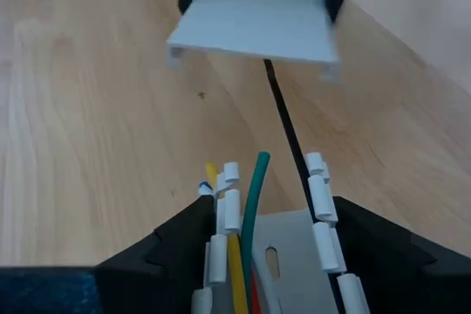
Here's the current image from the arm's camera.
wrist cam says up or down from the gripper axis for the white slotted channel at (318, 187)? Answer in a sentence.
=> Aiming the end effector at the white slotted channel at (318, 187) requires, in the camera image, a move up.
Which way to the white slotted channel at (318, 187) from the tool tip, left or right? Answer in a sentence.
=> With the gripper as reference, the white slotted channel at (318, 187) sits to the right.
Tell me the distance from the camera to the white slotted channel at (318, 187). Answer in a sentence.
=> In camera coordinates, the white slotted channel at (318, 187) has a depth of 89 mm.
